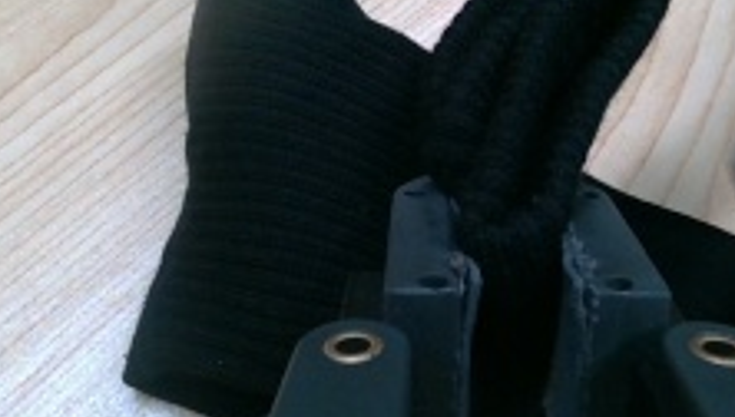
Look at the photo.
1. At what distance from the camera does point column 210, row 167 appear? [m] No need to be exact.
0.13 metres.
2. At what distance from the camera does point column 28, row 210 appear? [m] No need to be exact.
0.16 metres.
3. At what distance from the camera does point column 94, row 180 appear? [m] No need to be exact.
0.17 metres.
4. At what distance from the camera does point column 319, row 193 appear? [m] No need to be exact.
0.12 metres.
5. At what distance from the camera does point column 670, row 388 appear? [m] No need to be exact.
0.07 metres.
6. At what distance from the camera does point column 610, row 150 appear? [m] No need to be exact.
0.18 metres.
